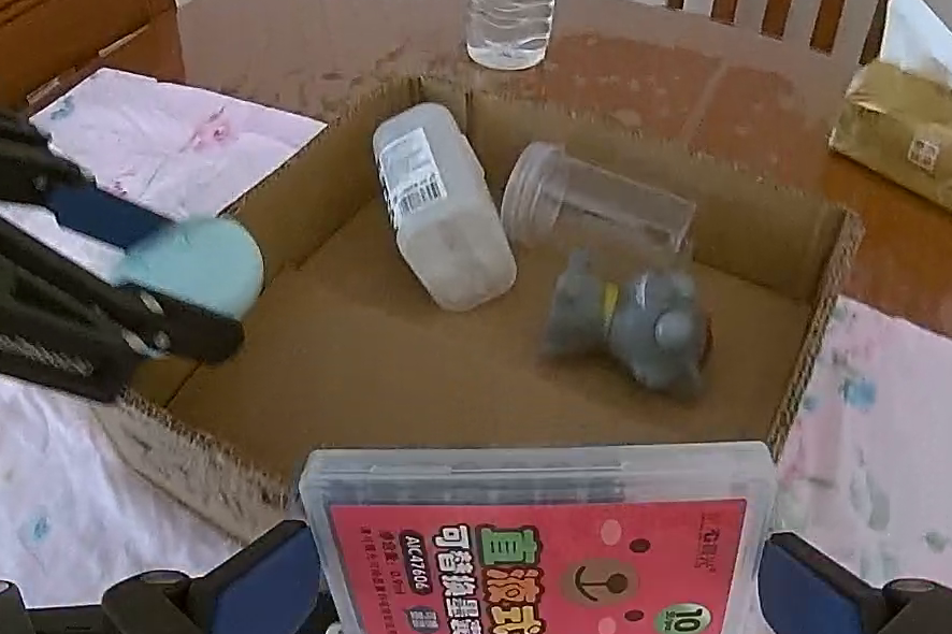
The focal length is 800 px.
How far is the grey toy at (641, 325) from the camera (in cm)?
33.4
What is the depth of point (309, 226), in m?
0.388
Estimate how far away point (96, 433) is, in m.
0.331
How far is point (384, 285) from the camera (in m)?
0.386
